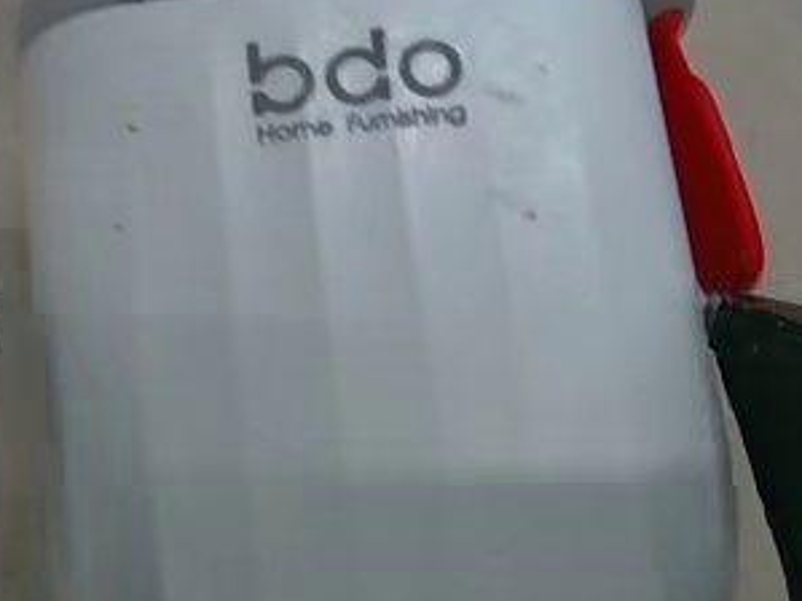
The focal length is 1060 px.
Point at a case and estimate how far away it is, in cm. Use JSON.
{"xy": [368, 406], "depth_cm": 8.5}
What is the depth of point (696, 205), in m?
0.103
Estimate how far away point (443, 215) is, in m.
0.089
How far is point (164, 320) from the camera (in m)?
0.089
